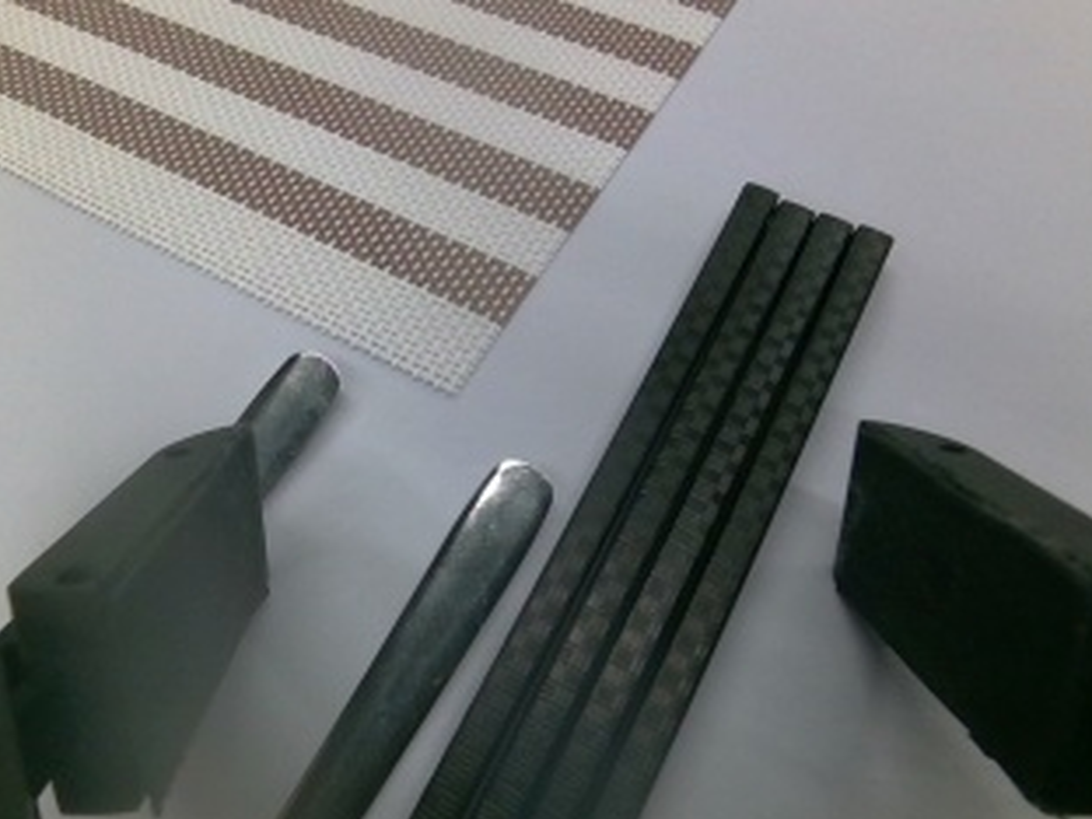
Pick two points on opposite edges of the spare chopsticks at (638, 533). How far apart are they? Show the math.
Actual span ≈ 2.3 cm
Endpoints: (580, 503), (741, 588)
Span in the image = √((741 − 580)² + (588 − 503)²) = 182 px
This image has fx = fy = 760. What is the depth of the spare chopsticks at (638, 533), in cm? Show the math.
Depth = focal length × actual span / span in the image = 760 × 2.3 / 182 = 9.6 cm
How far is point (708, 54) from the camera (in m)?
0.152
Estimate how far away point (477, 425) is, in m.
0.114
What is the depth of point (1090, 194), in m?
0.133
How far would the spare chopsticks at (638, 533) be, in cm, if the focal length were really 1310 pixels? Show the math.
Depth = focal length × actual span / span in the image = 1310 × 2.3 / 182 = 16.6 cm
